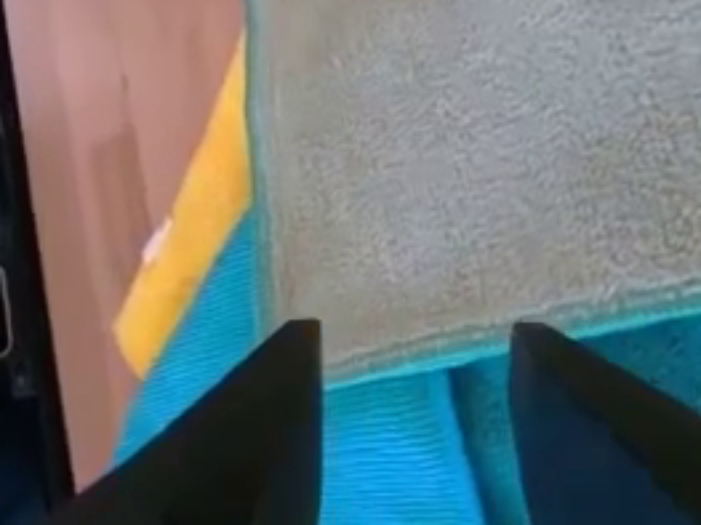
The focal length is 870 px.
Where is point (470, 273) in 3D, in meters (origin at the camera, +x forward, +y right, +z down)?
(0.199, 0.027, 0.002)

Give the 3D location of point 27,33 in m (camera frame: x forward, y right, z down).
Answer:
(0.377, -0.141, -0.100)

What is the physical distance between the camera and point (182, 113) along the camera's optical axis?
30.2cm

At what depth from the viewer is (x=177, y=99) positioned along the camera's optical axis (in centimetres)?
30.3

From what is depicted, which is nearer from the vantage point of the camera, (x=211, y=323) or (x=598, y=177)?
(x=598, y=177)

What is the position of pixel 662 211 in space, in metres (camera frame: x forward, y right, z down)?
(0.167, 0.059, -0.010)

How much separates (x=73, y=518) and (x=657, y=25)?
14.0 centimetres

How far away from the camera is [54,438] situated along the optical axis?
1.263ft

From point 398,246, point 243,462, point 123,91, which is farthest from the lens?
point 123,91

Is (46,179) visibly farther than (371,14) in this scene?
Yes

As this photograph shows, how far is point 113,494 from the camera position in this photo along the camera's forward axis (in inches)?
2.57

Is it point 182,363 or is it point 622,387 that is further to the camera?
point 182,363

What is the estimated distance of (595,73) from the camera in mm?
172

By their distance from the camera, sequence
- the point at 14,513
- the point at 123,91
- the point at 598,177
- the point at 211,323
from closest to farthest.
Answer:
the point at 598,177
the point at 211,323
the point at 123,91
the point at 14,513

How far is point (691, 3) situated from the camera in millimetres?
157

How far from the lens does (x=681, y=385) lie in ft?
0.57

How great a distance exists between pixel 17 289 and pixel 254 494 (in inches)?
13.68

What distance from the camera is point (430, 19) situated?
19.8 cm

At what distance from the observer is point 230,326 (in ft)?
0.87

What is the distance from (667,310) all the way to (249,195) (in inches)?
5.53

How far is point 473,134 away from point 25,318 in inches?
10.22

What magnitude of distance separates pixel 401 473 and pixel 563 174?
0.296ft

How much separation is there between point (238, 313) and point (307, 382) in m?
0.18
